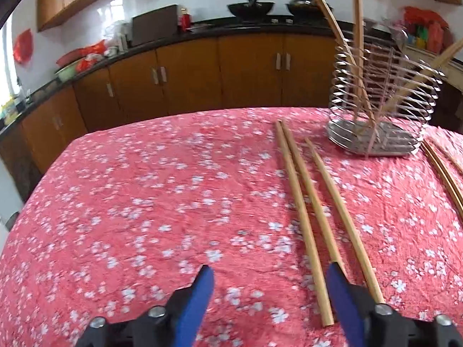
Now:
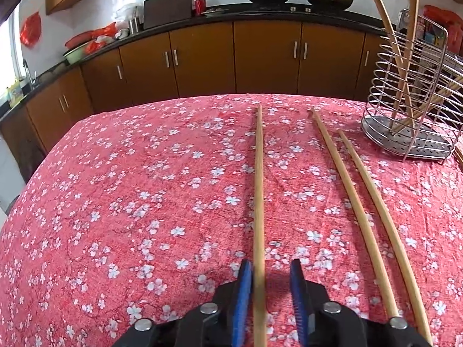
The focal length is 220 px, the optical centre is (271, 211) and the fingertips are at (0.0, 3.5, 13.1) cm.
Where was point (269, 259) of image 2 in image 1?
[237, 245]
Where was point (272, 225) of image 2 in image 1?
[240, 218]
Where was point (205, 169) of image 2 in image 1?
[187, 178]
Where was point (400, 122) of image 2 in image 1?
[362, 124]
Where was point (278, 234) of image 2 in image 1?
[245, 225]
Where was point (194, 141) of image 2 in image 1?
[178, 155]
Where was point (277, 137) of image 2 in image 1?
[249, 147]
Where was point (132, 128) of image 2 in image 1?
[124, 145]
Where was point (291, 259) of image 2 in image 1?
[255, 245]
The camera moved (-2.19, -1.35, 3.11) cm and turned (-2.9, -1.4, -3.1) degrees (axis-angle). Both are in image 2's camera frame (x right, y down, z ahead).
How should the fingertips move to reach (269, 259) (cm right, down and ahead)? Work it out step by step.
Match in image 1: (237, 245)
Lens distortion: small
Without the rotation = (237, 245) rotated by (2.9, 1.4, 3.1) degrees = (241, 232)
Disparity in x = 241 - 269 = -28 px
Pixels from centre = 241 - 271 = -30 px
Depth = (focal length * move right - pixels from centre * move ahead) / disparity = (220 * (-2.19) - (-30) * 3.11) / (-28) = (-481.8 - (-93.3)) / (-28) = -388.5 / (-28) = 13.9 cm
Right of the camera = (x - centre x) * depth / focal length = (269 - 271) * 13.9 / 220 = -0.1 cm
Down from the camera = (y - centre y) * depth / focal length = (259 - 211) * 13.9 / 220 = 3.0 cm
From the fingertips = (right, down, depth) - fingertips = (-0.1, 3.0, 13.9) - (0.0, 3.5, 13.1) = (-0.1, -0.5, 0.8) cm
Between the fingers? maybe
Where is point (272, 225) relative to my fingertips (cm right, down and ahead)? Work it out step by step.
Match in image 1: (240, 218)
Lens distortion: small
Without the rotation = (240, 218) rotated by (2.9, 1.4, 3.1) degrees = (245, 205)
Disparity in x = 245 - 272 = -27 px
Pixels from centre = 245 - 271 = -26 px
Depth = (focal length * move right - pixels from centre * move ahead) / disparity = (220 * (-2.19) - (-26) * 3.11) / (-27) = (-481.8 - (-80.86)) / (-27) = -400.94 / (-27) = 14.8 cm
Right of the camera = (x - centre x) * depth / focal length = (272 - 271) * 14.8 / 220 = 0.1 cm
Down from the camera = (y - centre y) * depth / focal length = (225 - 211) * 14.8 / 220 = 0.9 cm
From the fingertips = (right, down, depth) - fingertips = (0.1, 0.9, 14.8) - (0.0, 3.5, 13.1) = (0.1, -2.6, 1.7) cm
Between the fingers? no
